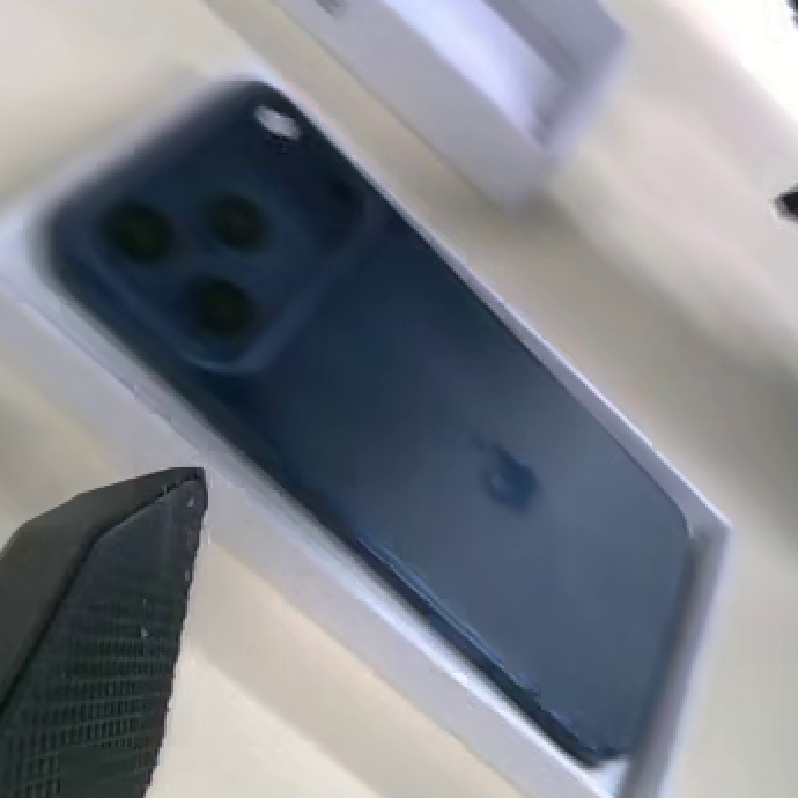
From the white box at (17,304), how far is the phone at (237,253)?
41 millimeters
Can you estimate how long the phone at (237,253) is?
154 millimeters
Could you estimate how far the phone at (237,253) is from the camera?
175 millimeters
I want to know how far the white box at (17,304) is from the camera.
153 millimeters
